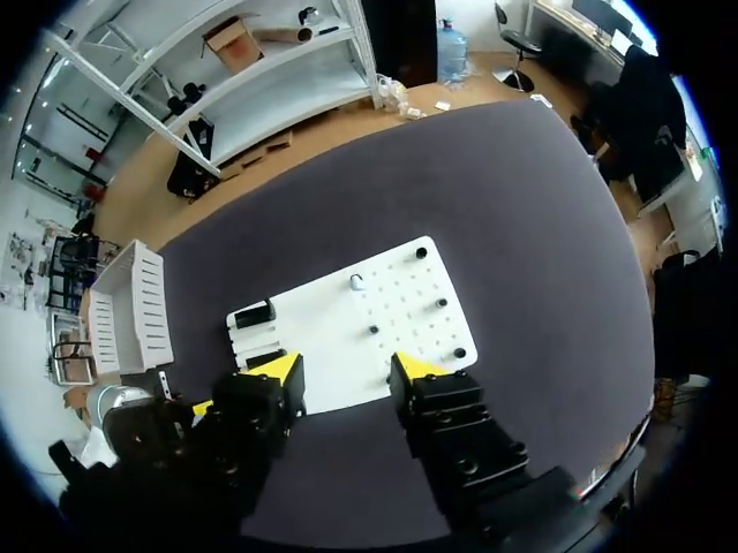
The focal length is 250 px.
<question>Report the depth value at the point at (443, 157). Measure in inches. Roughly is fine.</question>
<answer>12 inches</answer>
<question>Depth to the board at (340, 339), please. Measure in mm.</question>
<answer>275 millimetres</answer>
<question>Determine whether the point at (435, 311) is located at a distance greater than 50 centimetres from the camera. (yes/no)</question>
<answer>no</answer>
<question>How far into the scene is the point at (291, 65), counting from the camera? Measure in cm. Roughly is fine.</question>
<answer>118 centimetres</answer>
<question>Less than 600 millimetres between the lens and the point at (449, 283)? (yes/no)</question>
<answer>yes</answer>
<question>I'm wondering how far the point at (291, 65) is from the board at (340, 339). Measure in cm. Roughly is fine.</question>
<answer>177 centimetres</answer>
